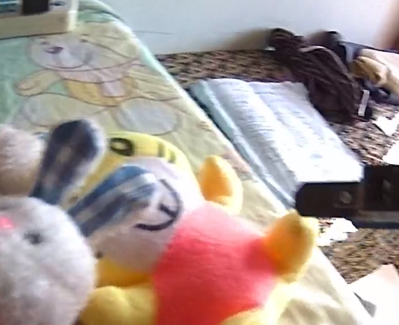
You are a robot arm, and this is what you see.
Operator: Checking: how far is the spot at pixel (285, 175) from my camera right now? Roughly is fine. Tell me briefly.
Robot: 63 centimeters from the camera.
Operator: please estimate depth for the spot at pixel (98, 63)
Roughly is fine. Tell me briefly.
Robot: It's about 53 centimeters away.
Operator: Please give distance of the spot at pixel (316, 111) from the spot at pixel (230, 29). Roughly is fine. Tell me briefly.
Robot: roughly 25 centimeters
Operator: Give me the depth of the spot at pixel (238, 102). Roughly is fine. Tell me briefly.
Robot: Approximately 74 centimeters.
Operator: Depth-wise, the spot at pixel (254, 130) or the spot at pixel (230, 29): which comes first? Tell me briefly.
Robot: The nearer one is the spot at pixel (254, 130).
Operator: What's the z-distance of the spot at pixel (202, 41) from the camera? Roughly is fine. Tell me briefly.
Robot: 85 centimeters, roughly.
